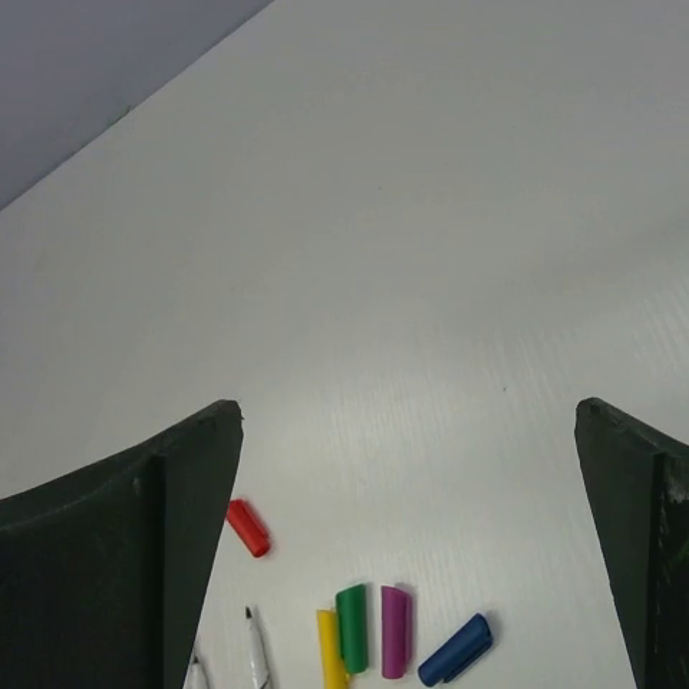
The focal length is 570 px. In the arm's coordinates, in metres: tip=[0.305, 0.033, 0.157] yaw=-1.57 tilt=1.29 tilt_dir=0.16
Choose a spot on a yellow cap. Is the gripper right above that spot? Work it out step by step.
Yellow cap: at (333, 666)
Where the gripper would land: (561, 476)
Gap right in the picture: about -0.124 m
Gap up in the picture: about -0.088 m
Picture right, in the arm's axes = (cos(yaw), sin(yaw)) = (cos(-1.57), sin(-1.57)) = (0.001, -1.000)
Picture up, in the arm's axes = (-sin(yaw), cos(yaw)) = (1.000, 0.001)
Move = gap right * picture right + gap up * picture up = -0.124 * (0.001, -1.000) + (-0.088) * (1.000, 0.001) = (-0.088, 0.124) m
New position = tip + move = (0.305, 0.033) + (-0.088, 0.124) = (0.217, 0.157) m
Distance to move = sqrt((-0.088)^2 + 0.124^2) = 0.152 m
Lined up (within 0.02 m)? 0.152 >= 0.02, so no
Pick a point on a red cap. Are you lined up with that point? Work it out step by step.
Red cap: at (244, 520)
Where the gripper would land: (561, 476)
Gap right in the picture: about -0.192 m
Gap up in the picture: about -0.014 m
Picture right, in the arm's axes = (cos(yaw), sin(yaw)) = (cos(-1.57), sin(-1.57)) = (0.001, -1.000)
Picture up, in the arm's axes = (-sin(yaw), cos(yaw)) = (1.000, 0.001)
Move = gap right * picture right + gap up * picture up = -0.192 * (0.001, -1.000) + (-0.014) * (1.000, 0.001) = (-0.014, 0.192) m
New position = tip + move = (0.305, 0.033) + (-0.014, 0.192) = (0.291, 0.225) m
Distance to move = sqrt((-0.014)^2 + 0.192^2) = 0.193 m
Lined up (within 0.02 m)? 0.193 >= 0.02, so no
